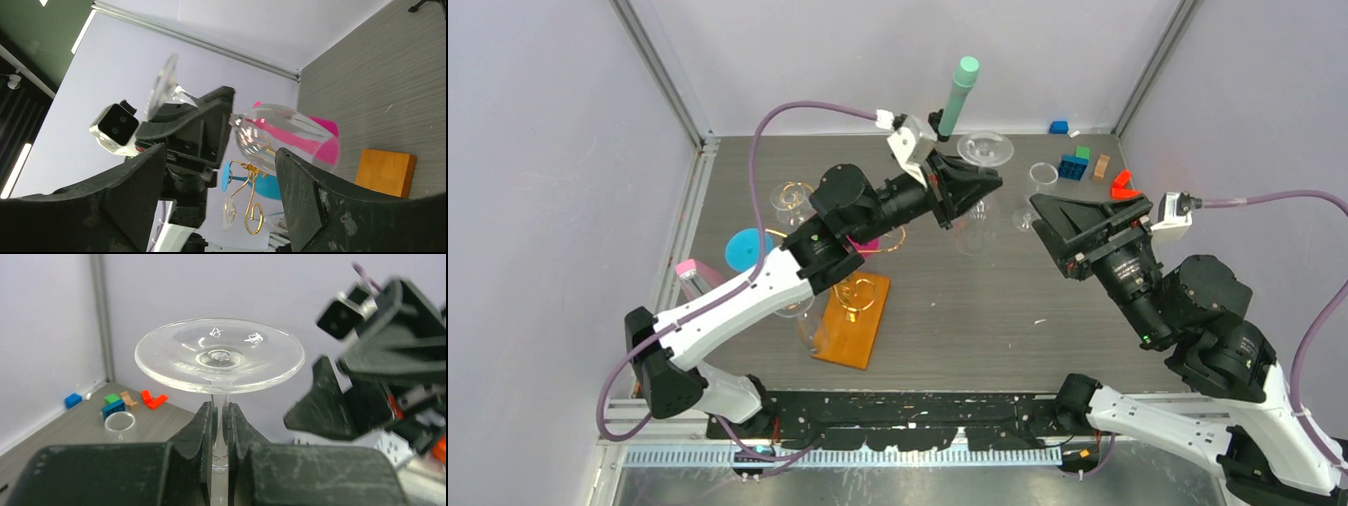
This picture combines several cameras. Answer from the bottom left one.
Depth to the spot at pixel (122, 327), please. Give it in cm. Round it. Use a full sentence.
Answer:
From the lens, the spot at pixel (122, 327) is about 76 centimetres away.
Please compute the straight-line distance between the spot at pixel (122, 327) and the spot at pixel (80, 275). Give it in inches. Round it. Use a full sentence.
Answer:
The real-world distance between the spot at pixel (122, 327) and the spot at pixel (80, 275) is approximately 7 inches.
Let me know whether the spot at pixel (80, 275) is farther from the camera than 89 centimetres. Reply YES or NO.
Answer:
NO.
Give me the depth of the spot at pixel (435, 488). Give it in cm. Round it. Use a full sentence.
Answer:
Looking through the camera, the spot at pixel (435, 488) is about 68 centimetres away.
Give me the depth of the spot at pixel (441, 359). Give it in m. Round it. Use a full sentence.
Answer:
The spot at pixel (441, 359) appears at a camera distance of 0.15 metres.
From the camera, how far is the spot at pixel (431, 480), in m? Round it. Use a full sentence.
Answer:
The range from the camera to the spot at pixel (431, 480) is 0.70 metres.
